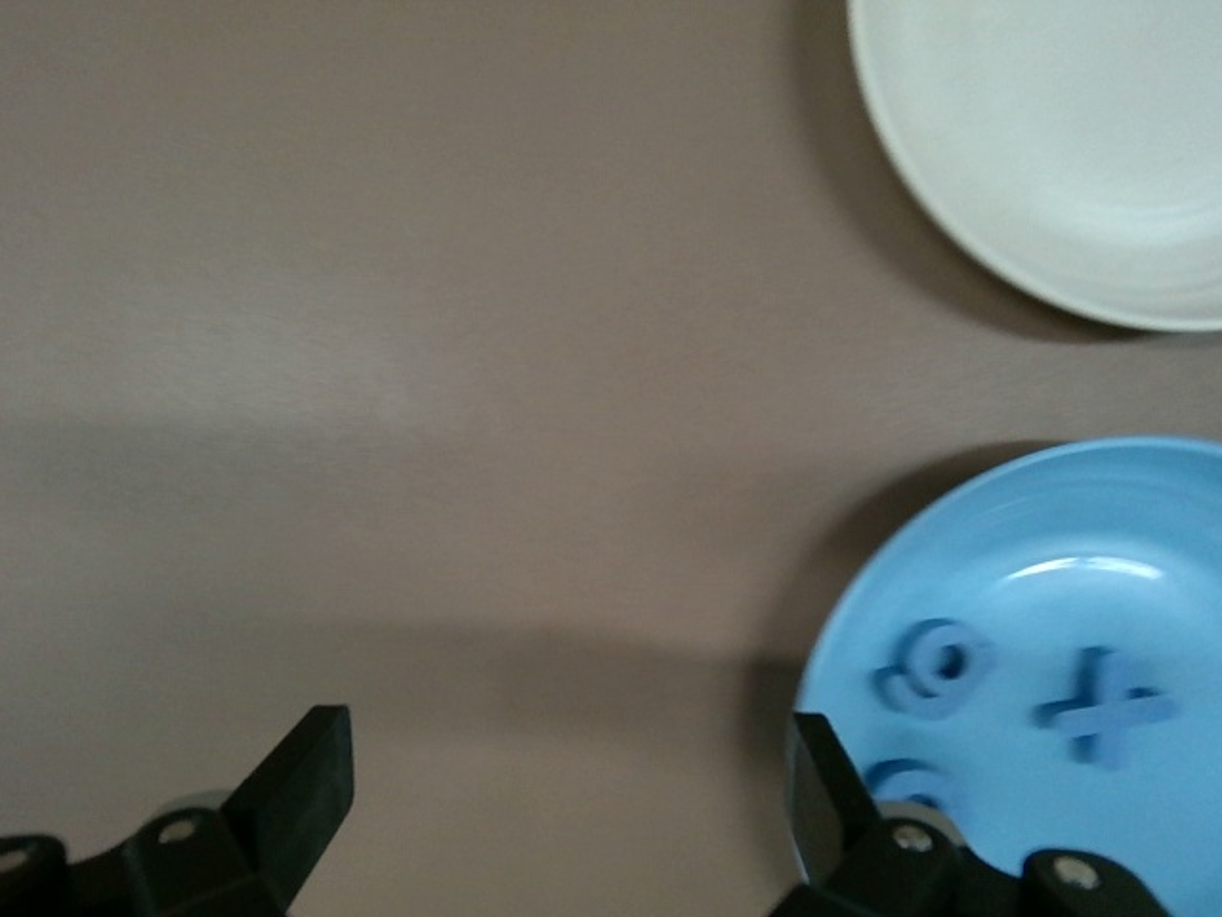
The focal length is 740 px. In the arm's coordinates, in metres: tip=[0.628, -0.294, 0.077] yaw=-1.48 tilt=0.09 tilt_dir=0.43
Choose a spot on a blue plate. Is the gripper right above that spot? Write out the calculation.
Blue plate: pixel (1144, 516)
Where the gripper would land: (593, 652)
Gap right in the picture ~ 0.173 m
Gap up in the picture ~ 0.044 m
Picture right, in the arm's axes = (cos(yaw), sin(yaw)) = (cos(-1.48), sin(-1.48)) = (0.091, -0.996)
Picture up, in the arm's axes = (-sin(yaw), cos(yaw)) = (0.996, 0.091)
Move = gap right * picture right + gap up * picture up = 0.173 * (0.091, -0.996) + 0.044 * (0.996, 0.091) = (0.060, -0.168) m
Target = tip + move = (0.628, -0.294) + (0.060, -0.168) = (0.688, -0.462) m
Length of the move = sqrt(0.060**2 + (-0.168)**2) = 0.178 m
Lined up (within 0.02 m)? 0.178 >= 0.02, so no
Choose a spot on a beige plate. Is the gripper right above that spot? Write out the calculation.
Beige plate: pixel (1032, 190)
Where the gripper would land: (593, 652)
Gap right in the picture ~ 0.141 m
Gap up in the picture ~ 0.147 m
Picture right, in the arm's axes = (cos(yaw), sin(yaw)) = (cos(-1.48), sin(-1.48)) = (0.091, -0.996)
Picture up, in the arm's axes = (-sin(yaw), cos(yaw)) = (0.996, 0.091)
Move = gap right * picture right + gap up * picture up = 0.141 * (0.091, -0.996) + 0.147 * (0.996, 0.091) = (0.159, -0.127) m
Target = tip + move = (0.628, -0.294) + (0.159, -0.127) = (0.787, -0.421) m
Length of the move = sqrt(0.159**2 + (-0.127)**2) = 0.203 m
Lined up (within 0.02 m)? 0.203 >= 0.02, so no
